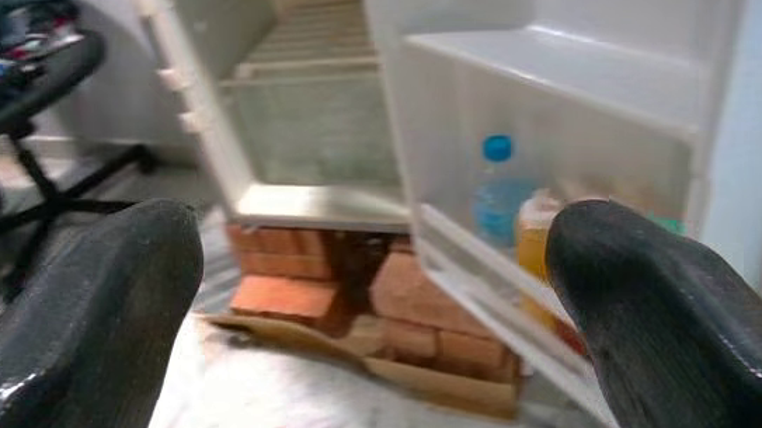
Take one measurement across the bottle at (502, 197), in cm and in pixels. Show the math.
Actual span ≈ 11.5 cm
Edge pixels: (495, 246), (512, 140)
Span in pixels = √((512 − 495)² + (246 − 140)²) = 107 px
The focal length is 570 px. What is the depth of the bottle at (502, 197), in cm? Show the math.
Depth = focal length × actual span ÷ span in pixels = 570 × 11.5 ÷ 107 = 61.3 cm
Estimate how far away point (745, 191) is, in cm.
33.8
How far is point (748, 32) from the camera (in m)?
0.276
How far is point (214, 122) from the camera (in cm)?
94.5
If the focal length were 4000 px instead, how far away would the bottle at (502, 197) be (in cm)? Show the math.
Depth = focal length × actual span ÷ span in pixels = 4000 × 11.5 ÷ 107 = 429.9 cm
